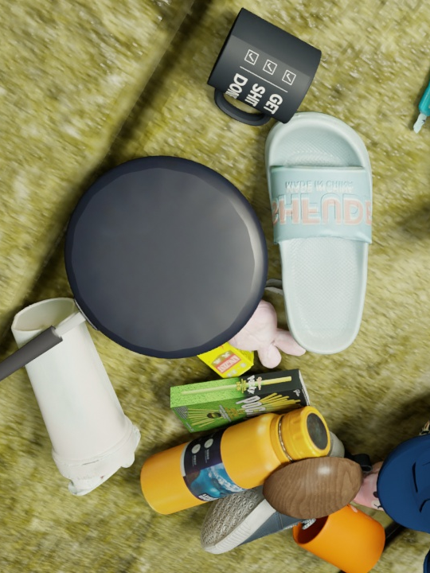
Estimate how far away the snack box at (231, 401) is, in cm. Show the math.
Edges: (173, 411), (306, 390)
True size parallel to the image plane ~ 15.7 cm
Apparent size = sqrt((306 - 173)**2 + (411 - 390)**2) = 135 px
Focal length ~ 730 px
Depth = focal length * true size / apparent size = 730 * 15.7 / 135 = 84.9 cm
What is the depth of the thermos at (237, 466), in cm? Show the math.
Edges: (142, 492), (327, 424)
True size parallel to the image plane ~ 23.3 cm
Apparent size = sqrt((327 - 142)**2 + (492 - 424)**2) = 197 px
Depth = focal length * true size / apparent size = 730 * 23.3 / 197 = 86.3 cm
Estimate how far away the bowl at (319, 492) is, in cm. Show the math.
Edges: (263, 494), (362, 482)
True size parallel to the image plane ~ 11.3 cm
Apparent size = sqrt((362 - 263)**2 + (494 - 482)**2) = 100 px
Depth = focal length * true size / apparent size = 730 * 11.3 / 100 = 82.5 cm
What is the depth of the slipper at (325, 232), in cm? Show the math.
Edges: (318, 113), (318, 353)
True size parallel to the image plane ~ 23.4 cm
Apparent size = 353 - 113 = 240 px
Depth = focal length * true size / apparent size = 730 * 23.4 / 240 = 71.2 cm
